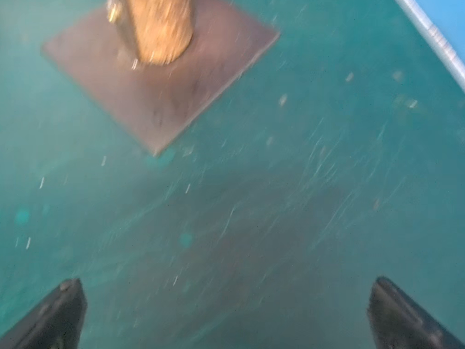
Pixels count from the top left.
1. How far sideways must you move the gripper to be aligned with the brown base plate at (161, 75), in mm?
For the brown base plate at (161, 75): 49 millimeters to the left.
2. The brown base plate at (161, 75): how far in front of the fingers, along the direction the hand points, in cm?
18.1 centimeters from the fingertips.
